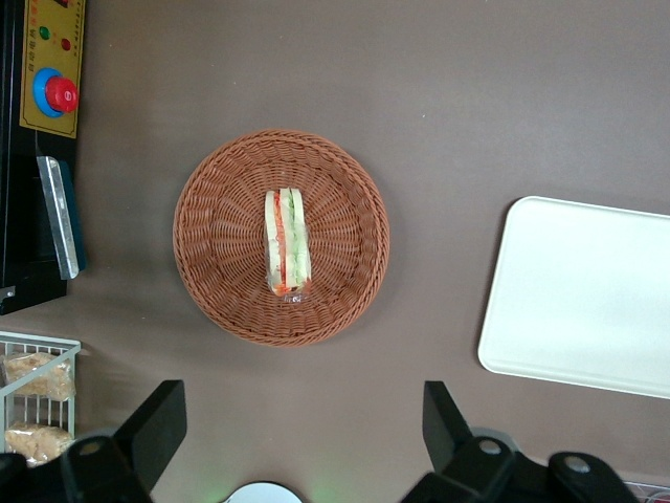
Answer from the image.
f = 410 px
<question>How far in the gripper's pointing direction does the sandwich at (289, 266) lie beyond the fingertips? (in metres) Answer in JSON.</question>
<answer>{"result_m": 0.331}</answer>
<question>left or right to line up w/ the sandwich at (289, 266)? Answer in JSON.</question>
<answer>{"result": "left"}</answer>
